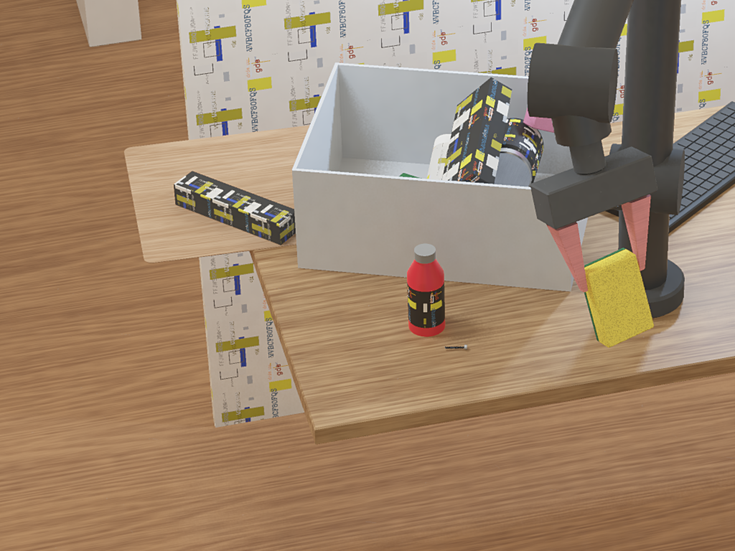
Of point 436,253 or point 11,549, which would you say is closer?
point 436,253

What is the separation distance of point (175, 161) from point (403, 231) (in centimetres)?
48.7

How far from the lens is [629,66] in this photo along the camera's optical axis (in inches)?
139.20

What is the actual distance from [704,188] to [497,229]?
392mm

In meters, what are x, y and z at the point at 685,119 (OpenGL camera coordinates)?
(0.500, 0.245, -4.116)

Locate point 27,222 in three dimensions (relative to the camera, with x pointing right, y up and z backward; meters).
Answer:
(-0.687, 0.108, -5.296)

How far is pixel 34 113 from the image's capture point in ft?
18.490

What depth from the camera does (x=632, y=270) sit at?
10.791 feet

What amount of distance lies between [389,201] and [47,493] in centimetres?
116.6

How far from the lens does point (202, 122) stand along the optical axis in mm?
4363

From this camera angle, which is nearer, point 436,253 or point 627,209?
point 627,209

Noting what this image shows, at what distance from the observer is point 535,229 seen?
145.60 inches

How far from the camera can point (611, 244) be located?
3844 mm

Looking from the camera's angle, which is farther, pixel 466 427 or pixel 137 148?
pixel 466 427

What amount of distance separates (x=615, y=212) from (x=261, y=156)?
56.8 cm

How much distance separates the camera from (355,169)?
4024mm

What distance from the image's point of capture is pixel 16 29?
593.4 centimetres
